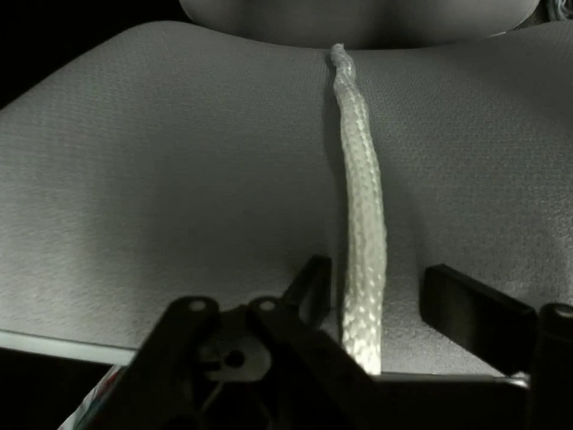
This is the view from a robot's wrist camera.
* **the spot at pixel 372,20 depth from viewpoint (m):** 0.589
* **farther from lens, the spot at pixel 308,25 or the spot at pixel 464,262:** spot at pixel 308,25
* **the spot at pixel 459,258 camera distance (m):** 0.155
